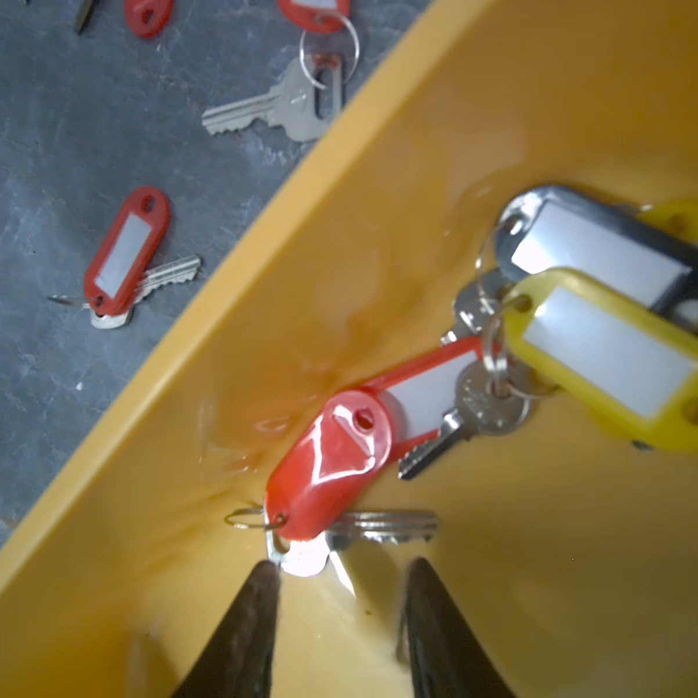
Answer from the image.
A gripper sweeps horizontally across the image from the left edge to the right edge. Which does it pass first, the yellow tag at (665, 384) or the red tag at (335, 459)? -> The red tag.
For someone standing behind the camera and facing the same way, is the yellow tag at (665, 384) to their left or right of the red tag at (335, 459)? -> Right.
